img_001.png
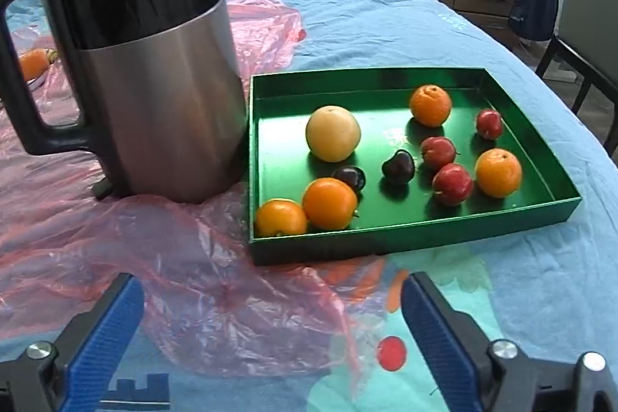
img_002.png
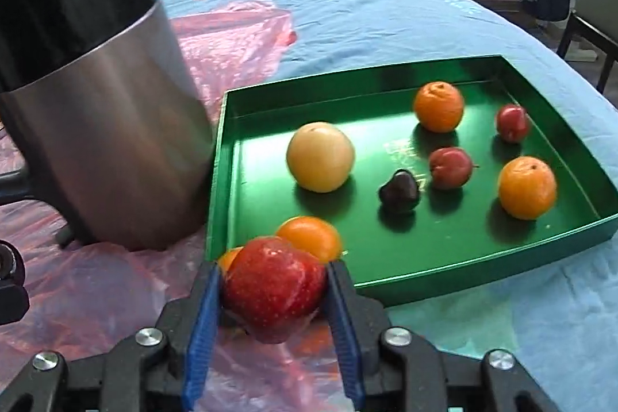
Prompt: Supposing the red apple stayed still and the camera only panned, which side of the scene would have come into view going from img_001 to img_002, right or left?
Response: right

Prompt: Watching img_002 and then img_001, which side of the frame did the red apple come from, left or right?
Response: left

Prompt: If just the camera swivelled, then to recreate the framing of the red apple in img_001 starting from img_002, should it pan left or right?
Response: left

